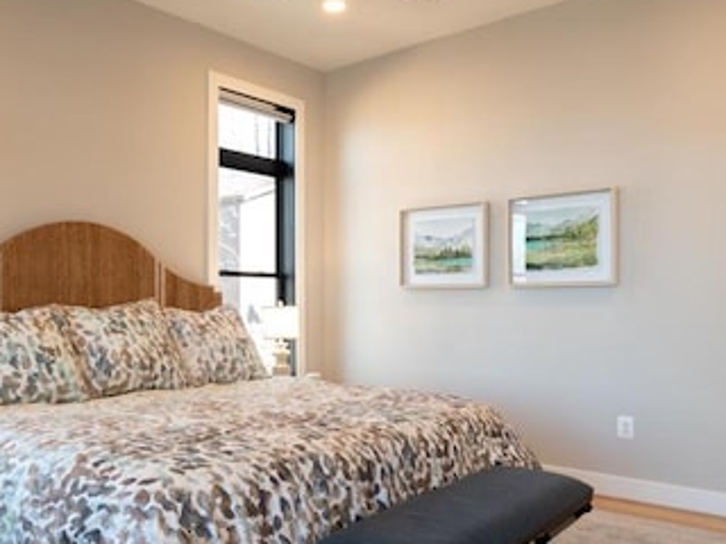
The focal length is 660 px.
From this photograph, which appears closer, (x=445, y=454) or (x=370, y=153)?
(x=445, y=454)

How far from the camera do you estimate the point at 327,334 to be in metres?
5.10

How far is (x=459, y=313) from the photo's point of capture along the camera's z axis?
175 inches

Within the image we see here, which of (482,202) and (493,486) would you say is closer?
(493,486)

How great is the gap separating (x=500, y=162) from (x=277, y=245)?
1.73 meters

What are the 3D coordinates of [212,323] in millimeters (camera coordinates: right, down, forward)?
(-855, 290, 3625)

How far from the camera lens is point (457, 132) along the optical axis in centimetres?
449

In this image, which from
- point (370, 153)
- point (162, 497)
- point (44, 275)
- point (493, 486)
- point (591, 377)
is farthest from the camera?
point (370, 153)

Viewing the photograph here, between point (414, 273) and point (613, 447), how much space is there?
166 cm

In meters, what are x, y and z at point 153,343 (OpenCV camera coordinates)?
(-1.06, 0.36, 3.22)

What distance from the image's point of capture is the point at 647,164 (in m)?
3.80

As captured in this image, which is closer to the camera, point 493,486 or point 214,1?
point 493,486

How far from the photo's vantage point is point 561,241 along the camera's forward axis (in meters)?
4.04

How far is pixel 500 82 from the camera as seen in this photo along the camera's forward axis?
4316mm

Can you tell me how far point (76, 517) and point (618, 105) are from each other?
352 cm

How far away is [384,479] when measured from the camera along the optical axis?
2.10m

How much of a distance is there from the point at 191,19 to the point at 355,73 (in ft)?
4.33

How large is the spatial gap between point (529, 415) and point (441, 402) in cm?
156

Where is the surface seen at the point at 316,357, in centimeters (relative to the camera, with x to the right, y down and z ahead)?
(-38, 66, 505)

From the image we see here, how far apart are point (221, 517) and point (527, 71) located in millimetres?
3469

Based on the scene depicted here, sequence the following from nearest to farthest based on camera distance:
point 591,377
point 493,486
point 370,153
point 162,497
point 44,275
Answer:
point 162,497
point 493,486
point 44,275
point 591,377
point 370,153

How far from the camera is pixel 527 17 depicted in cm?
422

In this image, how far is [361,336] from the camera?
491 cm
